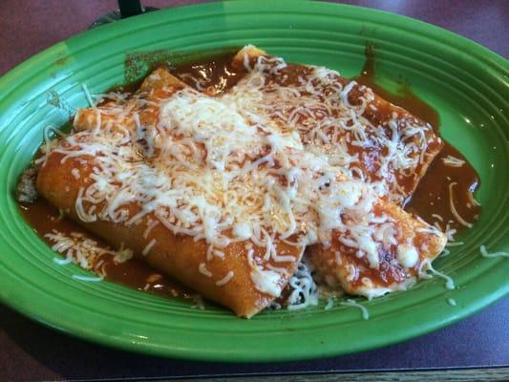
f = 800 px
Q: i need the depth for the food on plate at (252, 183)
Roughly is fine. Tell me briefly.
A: Somewhere near 48 cm.
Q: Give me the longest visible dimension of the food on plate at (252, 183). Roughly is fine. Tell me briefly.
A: My estimate is 25 cm.
